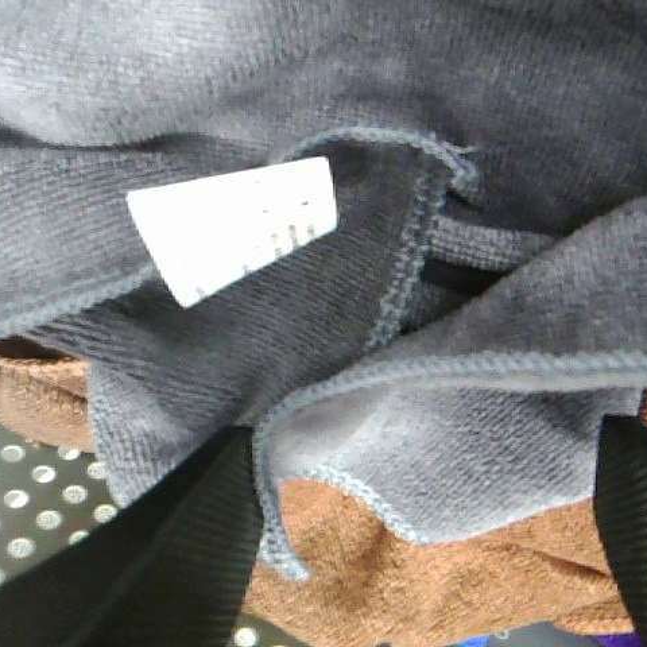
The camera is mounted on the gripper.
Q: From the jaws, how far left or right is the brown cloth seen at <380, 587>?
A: Left 10mm
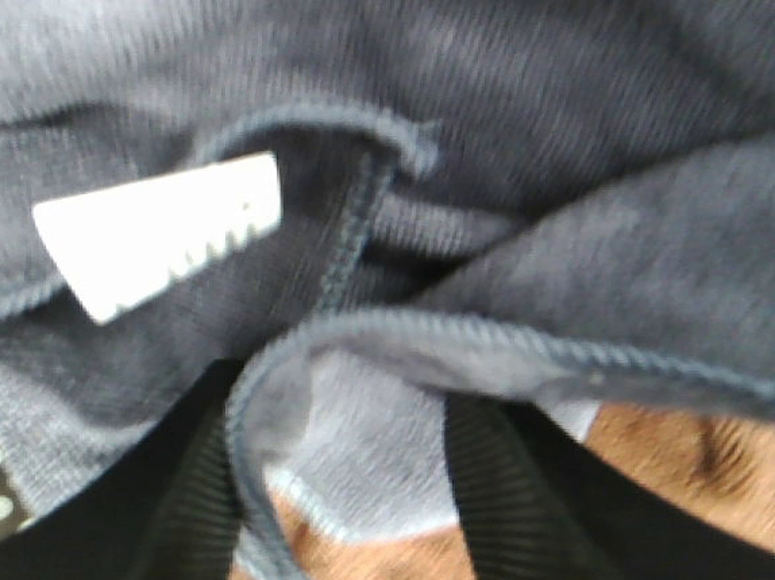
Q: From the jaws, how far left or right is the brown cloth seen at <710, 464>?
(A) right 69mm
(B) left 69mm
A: A
